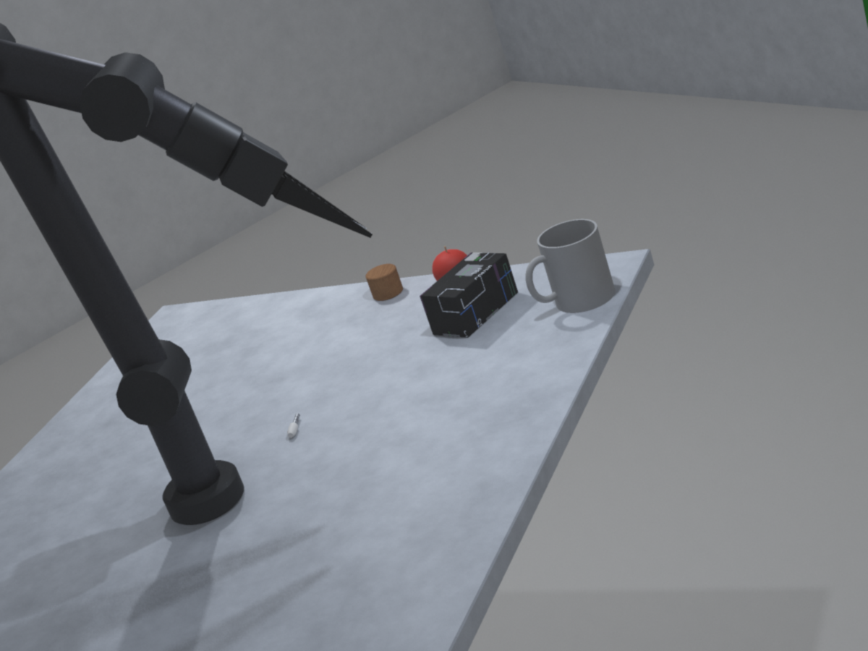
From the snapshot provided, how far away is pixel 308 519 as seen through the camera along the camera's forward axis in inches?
72.03

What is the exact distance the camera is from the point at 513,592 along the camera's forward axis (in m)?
3.066

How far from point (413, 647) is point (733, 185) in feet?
10.526

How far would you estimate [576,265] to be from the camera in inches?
81.36

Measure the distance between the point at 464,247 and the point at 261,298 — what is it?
226.8 centimetres

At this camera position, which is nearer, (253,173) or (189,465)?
(253,173)

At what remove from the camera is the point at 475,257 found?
2.211 metres

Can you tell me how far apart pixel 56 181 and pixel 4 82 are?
0.129 meters

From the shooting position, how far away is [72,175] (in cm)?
507.8

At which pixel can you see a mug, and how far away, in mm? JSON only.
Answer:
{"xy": [573, 267], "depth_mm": 2068}

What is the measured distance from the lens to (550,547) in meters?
3.163

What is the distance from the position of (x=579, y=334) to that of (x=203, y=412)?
1.844 ft

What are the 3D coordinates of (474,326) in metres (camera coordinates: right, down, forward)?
(0.057, 0.002, 2.144)

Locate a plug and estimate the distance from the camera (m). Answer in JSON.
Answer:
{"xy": [293, 426], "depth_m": 2.034}

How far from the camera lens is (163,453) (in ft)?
6.183

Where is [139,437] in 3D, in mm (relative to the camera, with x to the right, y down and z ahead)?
(-426, 162, 2175)

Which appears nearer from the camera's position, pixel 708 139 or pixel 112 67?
pixel 112 67

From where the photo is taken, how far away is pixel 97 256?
1.770m

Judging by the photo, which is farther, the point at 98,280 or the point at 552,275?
the point at 552,275
